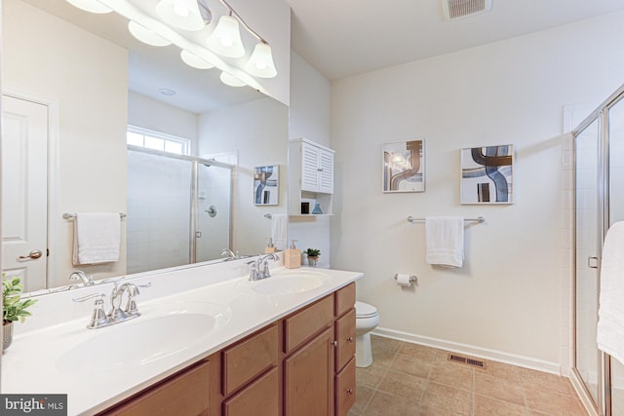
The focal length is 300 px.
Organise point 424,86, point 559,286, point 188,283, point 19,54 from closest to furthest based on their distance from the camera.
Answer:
1. point 19,54
2. point 188,283
3. point 559,286
4. point 424,86

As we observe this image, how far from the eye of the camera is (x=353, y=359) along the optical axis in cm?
180

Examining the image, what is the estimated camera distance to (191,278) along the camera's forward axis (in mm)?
1457

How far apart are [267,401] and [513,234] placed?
85.4 inches

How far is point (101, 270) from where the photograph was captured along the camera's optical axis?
3.84 ft

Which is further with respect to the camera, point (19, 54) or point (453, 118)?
point (453, 118)

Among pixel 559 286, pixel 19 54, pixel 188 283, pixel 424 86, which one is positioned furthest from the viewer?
pixel 424 86

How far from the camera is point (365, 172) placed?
2.92 meters

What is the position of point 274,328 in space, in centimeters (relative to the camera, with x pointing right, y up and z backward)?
(-15, -47, -117)

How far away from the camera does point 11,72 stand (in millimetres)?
938

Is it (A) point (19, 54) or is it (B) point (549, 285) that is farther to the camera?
(B) point (549, 285)

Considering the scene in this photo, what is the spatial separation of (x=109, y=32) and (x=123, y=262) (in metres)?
0.91

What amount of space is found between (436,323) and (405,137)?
5.45ft

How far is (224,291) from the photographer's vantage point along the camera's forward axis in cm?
145

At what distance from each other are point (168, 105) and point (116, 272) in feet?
2.53

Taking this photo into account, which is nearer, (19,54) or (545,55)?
(19,54)

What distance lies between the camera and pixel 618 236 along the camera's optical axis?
50.4 inches

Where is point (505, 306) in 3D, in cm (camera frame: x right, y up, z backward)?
(152, -77, -236)

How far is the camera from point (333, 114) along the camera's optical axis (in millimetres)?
3090

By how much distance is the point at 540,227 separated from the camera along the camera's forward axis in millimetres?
2252

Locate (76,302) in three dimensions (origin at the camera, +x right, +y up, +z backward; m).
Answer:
(-0.83, -0.33, -1.06)

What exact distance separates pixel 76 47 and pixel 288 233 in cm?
152

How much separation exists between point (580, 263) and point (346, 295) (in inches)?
65.6
